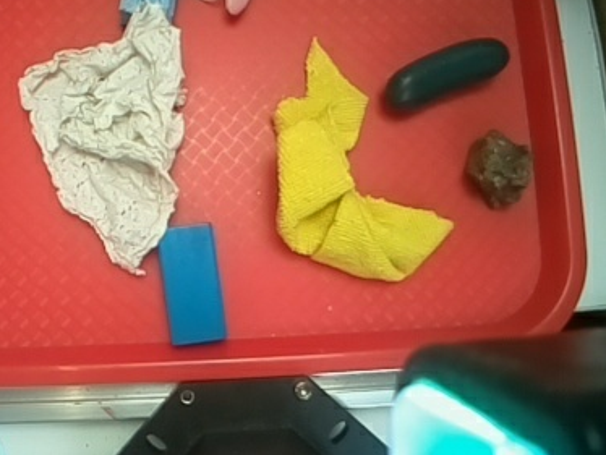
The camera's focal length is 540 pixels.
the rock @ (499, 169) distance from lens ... 0.29 meters
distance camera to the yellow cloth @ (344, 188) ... 0.28 meters
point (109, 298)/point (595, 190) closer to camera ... point (109, 298)
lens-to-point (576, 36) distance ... 0.35 meters
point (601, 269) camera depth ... 0.34 meters
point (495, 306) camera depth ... 0.32 meters
